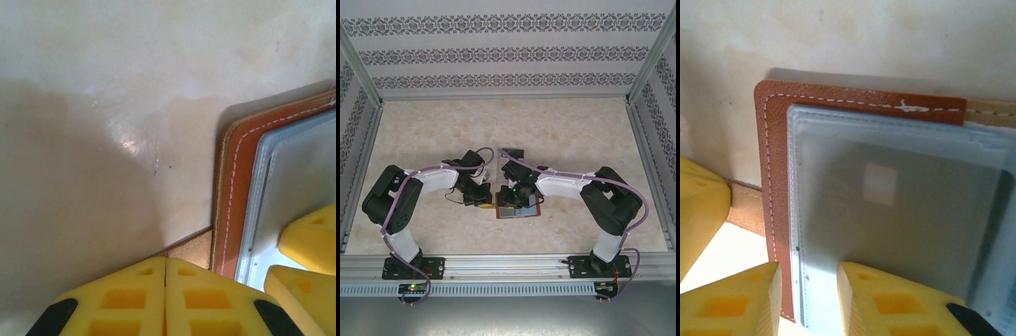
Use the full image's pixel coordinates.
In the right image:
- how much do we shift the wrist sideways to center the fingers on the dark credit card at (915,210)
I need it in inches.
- right: 1.0 in
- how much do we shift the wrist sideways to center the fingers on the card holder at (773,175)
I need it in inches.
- left: 0.5 in
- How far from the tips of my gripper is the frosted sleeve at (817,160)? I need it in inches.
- ~1.6 in
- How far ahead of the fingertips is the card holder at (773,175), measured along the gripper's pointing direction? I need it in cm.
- ~1.4 cm
